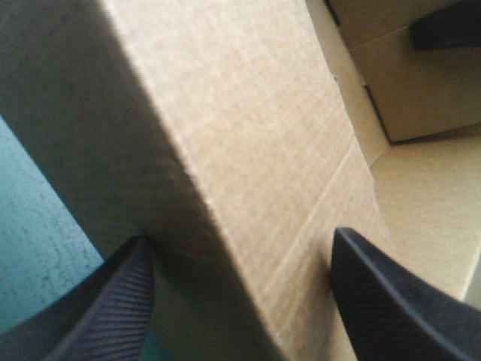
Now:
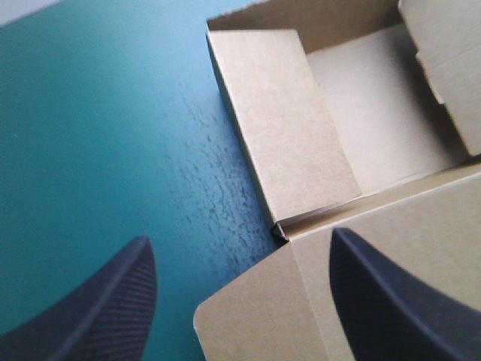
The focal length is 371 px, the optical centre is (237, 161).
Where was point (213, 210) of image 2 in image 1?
[47, 277]
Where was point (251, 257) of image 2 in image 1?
hidden
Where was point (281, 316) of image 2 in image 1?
out of view
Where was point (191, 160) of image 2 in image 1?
[19, 221]
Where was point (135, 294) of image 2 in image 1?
on the gripper
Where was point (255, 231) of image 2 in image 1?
hidden
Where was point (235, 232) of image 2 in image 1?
hidden
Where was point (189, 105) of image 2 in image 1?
[18, 159]
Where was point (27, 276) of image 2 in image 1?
out of view
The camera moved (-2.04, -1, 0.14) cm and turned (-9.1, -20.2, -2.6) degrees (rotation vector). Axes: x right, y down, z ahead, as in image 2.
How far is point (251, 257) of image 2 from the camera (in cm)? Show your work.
Same point in image 1: hidden, so can't triangulate
Depth ≈ 38.4 cm
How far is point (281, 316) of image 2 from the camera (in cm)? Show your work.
Same point in image 1: out of view, so can't triangulate
Depth ≈ 29.5 cm
